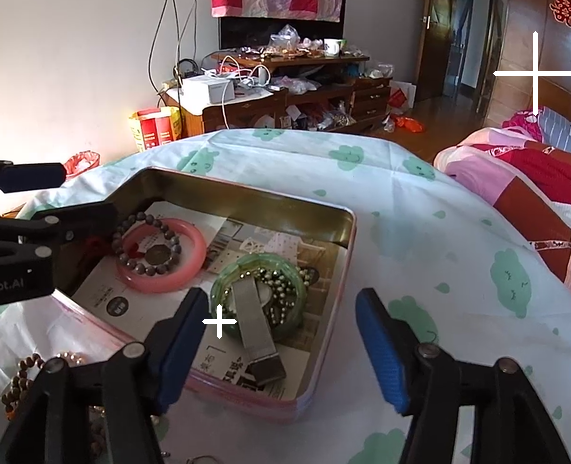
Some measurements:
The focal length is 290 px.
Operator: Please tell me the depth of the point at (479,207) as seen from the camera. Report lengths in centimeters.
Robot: 27.8
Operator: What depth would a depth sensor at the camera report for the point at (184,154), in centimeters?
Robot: 33.9
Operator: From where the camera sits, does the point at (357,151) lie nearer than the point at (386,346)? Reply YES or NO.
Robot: NO
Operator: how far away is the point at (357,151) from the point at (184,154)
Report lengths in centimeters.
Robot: 22.2
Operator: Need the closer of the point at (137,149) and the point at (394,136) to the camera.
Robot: point at (137,149)
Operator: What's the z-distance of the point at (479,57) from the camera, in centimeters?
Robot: 319.5
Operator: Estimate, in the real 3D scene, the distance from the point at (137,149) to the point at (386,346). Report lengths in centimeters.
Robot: 162.7
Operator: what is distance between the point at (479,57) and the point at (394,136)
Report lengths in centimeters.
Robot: 329.7
